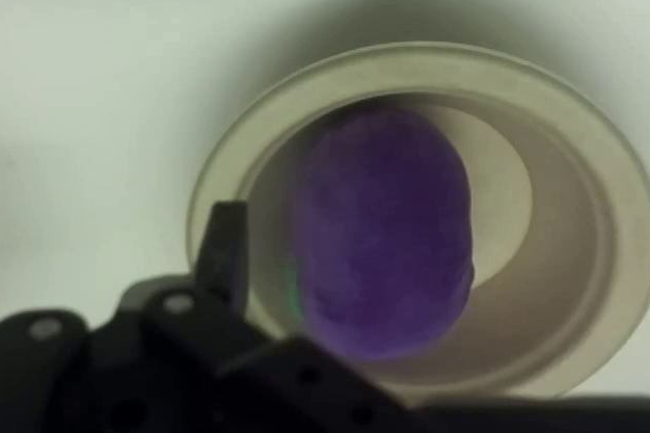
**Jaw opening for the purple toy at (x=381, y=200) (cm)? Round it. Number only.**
5

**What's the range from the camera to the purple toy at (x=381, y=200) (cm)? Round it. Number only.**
22

